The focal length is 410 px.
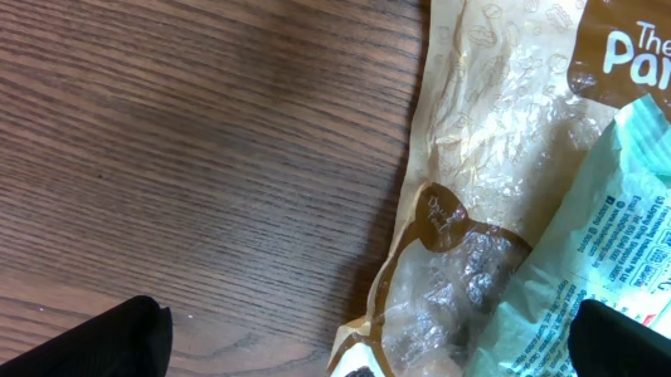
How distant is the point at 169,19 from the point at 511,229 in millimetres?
135

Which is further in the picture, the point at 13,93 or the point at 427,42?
the point at 13,93

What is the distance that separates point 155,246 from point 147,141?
0.153ft

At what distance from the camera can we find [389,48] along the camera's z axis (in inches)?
5.50

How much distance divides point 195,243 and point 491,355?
12.2cm

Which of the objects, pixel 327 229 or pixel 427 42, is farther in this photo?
pixel 327 229

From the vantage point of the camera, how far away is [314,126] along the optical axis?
0.501 ft

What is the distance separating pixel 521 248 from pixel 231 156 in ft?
0.358

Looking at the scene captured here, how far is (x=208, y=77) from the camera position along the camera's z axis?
150mm

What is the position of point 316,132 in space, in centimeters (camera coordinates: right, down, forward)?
(-0.7, -2.1, 15.3)

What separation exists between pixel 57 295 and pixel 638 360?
0.219m

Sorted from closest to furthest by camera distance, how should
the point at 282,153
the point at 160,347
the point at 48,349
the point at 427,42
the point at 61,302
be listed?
1. the point at 48,349
2. the point at 160,347
3. the point at 427,42
4. the point at 282,153
5. the point at 61,302

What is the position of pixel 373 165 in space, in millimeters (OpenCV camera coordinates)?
(15, -9, 156)

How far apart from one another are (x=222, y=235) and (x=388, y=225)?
6.9 cm

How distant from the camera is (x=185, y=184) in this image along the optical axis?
16.6cm

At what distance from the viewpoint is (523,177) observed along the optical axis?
0.119 m

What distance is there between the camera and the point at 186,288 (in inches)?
7.29

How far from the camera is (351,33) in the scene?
0.457 feet

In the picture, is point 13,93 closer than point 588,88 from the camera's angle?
No

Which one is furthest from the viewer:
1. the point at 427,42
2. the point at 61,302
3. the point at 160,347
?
the point at 61,302

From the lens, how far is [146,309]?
93 mm

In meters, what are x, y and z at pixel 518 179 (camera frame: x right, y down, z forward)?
(0.055, -0.003, 0.119)

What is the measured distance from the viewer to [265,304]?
18.4 centimetres
